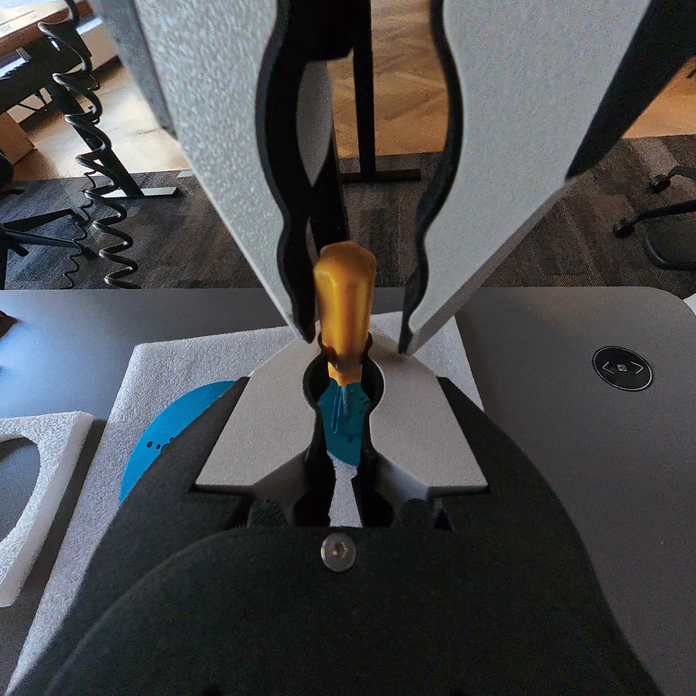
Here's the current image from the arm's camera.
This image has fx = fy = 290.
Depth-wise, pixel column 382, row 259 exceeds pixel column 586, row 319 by 107 centimeters.
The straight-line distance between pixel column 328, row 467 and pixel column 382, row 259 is 121 centimeters.
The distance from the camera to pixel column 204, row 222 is 158 centimeters.
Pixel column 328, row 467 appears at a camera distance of 19 centimeters.
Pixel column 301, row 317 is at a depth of 9 centimeters.
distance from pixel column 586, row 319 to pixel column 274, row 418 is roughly 25 centimeters
